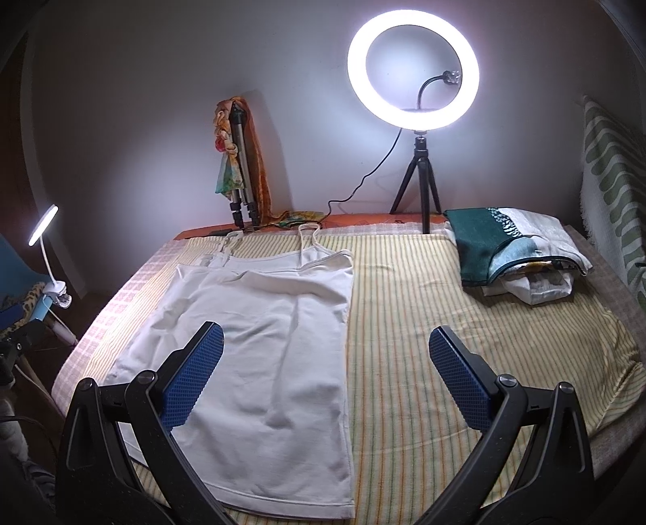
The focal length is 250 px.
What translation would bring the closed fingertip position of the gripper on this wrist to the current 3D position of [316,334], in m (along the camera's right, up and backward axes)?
(-0.011, -0.063, -0.182)

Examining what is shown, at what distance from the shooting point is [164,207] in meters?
0.695

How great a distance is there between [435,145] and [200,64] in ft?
2.071

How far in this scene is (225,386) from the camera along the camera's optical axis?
251 mm

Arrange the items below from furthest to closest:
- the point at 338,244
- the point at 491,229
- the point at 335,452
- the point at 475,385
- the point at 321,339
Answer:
the point at 338,244 > the point at 491,229 > the point at 321,339 > the point at 335,452 > the point at 475,385

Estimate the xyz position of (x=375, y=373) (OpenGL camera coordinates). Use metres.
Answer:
(0.056, -0.129, -0.251)

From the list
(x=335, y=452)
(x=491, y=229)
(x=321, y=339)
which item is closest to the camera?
(x=335, y=452)

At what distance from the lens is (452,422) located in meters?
0.182

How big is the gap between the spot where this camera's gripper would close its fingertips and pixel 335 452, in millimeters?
154

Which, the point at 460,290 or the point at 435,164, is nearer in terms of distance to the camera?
the point at 460,290

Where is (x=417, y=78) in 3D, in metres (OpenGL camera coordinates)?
(0.202, 0.389, -0.411)

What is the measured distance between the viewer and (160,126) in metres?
0.542

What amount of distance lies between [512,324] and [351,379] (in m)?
0.229

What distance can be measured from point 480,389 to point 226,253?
534 millimetres

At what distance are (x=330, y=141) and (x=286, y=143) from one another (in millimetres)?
105

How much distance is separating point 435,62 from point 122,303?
0.868 metres

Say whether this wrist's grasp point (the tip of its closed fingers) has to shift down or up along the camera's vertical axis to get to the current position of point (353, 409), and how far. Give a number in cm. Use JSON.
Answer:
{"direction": "down", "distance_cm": 11.8}

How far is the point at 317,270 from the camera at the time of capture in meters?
0.426

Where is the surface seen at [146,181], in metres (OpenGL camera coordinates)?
(-0.598, 0.254, -0.649)

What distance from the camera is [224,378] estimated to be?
259mm

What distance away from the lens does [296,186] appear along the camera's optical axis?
0.604 meters

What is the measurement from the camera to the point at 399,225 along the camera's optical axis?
526 millimetres

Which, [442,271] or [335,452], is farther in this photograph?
[442,271]

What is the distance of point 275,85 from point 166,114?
0.344 m

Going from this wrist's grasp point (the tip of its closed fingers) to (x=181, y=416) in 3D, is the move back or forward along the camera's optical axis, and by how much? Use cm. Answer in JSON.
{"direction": "back", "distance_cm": 6.8}

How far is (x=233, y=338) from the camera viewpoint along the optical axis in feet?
1.013
